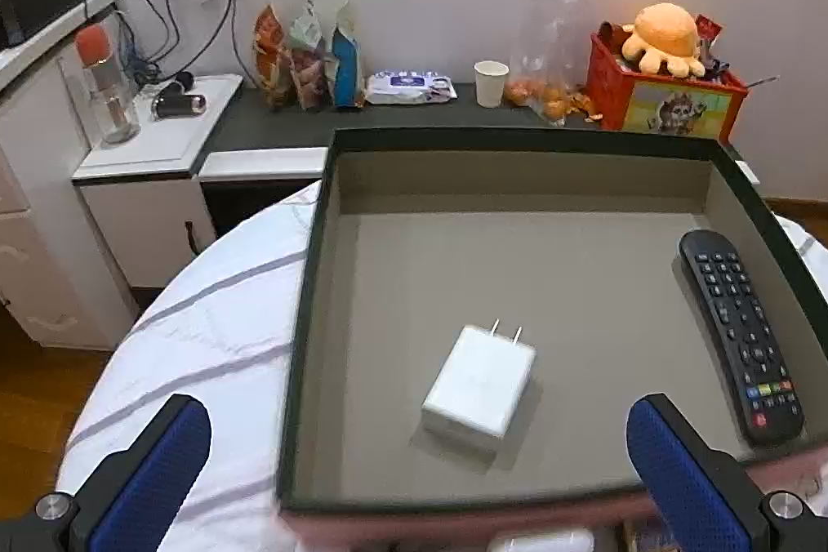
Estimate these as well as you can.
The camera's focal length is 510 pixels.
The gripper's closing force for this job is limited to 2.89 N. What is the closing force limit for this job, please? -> 2.89 N
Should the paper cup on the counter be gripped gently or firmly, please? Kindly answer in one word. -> Gently
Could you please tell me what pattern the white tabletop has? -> Grey marble-like veins
How much jaw opening does the white charger @ (480, 392) require, in inches? Leave out the unit. -> 1.6
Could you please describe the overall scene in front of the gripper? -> A shallow open box with a dark rim sits on a white, grey-veined round table, holding a white plug-in charger and a black remote control. Behind it, a dark counter against a pale wall holds snack-like bags, a paper cup, a bag of orange fruit-like items and a red bin topped with an orange plush toy. Two gripper fingers with blue pads are visible at the bottom.
